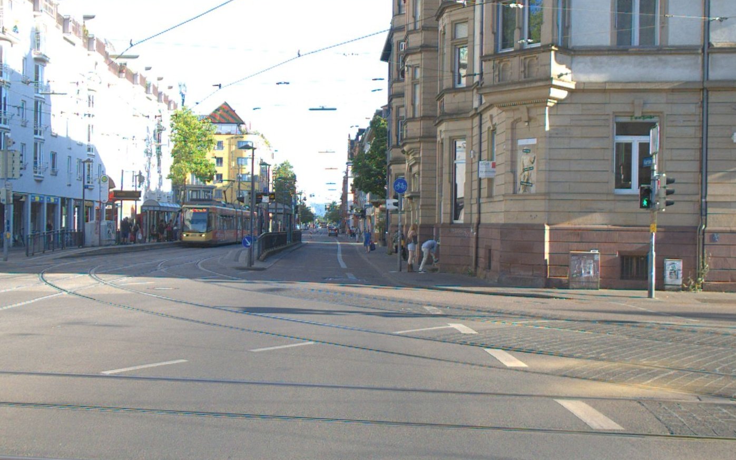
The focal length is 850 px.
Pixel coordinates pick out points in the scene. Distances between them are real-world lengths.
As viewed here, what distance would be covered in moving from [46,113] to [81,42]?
413 inches

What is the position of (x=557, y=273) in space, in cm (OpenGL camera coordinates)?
(531, -116, -2423)

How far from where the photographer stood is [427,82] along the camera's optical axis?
39.0 metres

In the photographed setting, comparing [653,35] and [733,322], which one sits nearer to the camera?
[733,322]

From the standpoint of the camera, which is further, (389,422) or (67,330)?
(67,330)

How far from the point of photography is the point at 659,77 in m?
24.0

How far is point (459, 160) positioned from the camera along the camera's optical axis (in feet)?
102

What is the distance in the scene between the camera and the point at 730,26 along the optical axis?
23702 millimetres

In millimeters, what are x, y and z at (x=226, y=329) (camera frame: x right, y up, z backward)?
(-2090, -1399, -12529)

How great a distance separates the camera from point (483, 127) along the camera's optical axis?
96.1 ft

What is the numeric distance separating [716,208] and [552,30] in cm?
646

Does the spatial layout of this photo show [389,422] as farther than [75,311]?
No

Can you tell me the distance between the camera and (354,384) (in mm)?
8355

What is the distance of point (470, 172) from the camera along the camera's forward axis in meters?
30.6

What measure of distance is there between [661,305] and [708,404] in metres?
12.2

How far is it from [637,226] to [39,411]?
19526 mm

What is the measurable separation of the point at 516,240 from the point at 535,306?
7.59 m

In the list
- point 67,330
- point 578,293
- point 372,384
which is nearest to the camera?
point 372,384

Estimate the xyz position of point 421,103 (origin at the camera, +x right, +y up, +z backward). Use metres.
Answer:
(2.47, 5.58, -39.31)

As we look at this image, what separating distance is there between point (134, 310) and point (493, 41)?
1439cm

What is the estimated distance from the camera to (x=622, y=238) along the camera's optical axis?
24075 mm

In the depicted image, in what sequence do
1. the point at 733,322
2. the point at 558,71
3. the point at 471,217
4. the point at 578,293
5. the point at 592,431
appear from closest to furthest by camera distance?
the point at 592,431 < the point at 733,322 < the point at 578,293 < the point at 558,71 < the point at 471,217

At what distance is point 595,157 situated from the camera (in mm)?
24197
